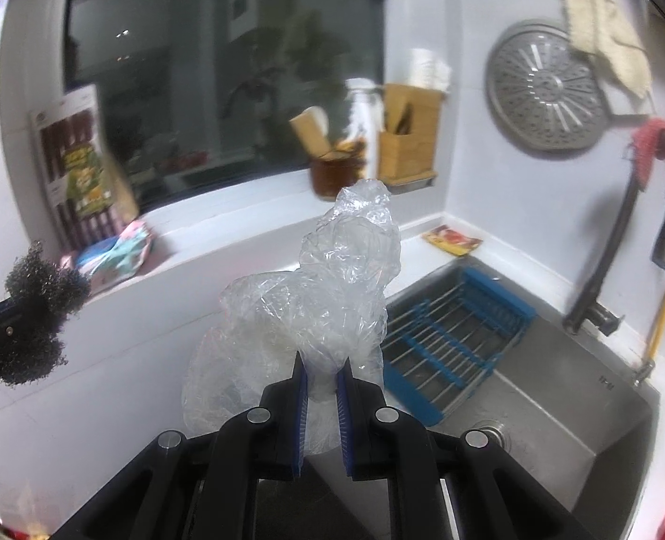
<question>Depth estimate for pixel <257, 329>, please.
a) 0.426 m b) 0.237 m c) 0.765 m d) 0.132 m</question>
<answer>d</answer>
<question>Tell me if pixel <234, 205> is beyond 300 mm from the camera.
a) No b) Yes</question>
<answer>b</answer>
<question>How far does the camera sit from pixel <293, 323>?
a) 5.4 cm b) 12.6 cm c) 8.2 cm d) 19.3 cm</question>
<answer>b</answer>
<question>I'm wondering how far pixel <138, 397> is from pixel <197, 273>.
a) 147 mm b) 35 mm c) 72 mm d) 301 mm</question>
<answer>d</answer>
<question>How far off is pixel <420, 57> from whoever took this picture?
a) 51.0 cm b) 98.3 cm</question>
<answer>a</answer>
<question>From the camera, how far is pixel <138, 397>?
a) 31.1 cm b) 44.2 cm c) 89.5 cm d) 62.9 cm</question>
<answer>b</answer>
